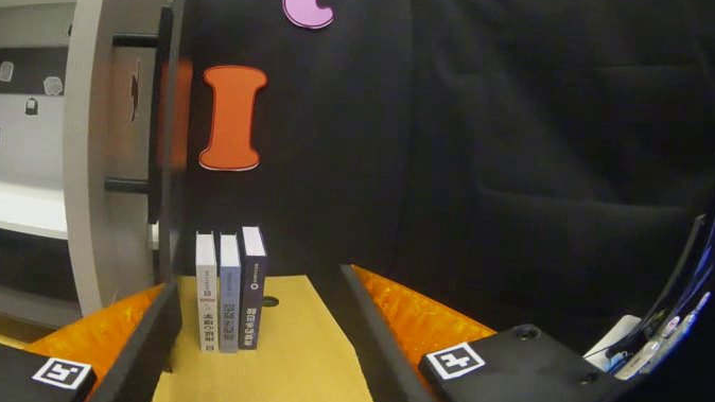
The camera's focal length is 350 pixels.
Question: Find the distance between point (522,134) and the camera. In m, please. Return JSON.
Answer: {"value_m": 0.878}

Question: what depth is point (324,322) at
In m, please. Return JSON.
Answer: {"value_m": 0.814}

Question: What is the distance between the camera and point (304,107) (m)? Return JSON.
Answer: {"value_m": 0.941}

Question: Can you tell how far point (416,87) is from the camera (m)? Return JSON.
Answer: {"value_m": 1.110}

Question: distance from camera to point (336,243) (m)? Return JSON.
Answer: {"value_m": 1.112}

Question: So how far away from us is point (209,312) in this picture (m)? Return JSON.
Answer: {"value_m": 0.573}

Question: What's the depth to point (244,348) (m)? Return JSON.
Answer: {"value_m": 0.643}

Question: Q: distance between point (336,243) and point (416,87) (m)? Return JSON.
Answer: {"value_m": 0.651}

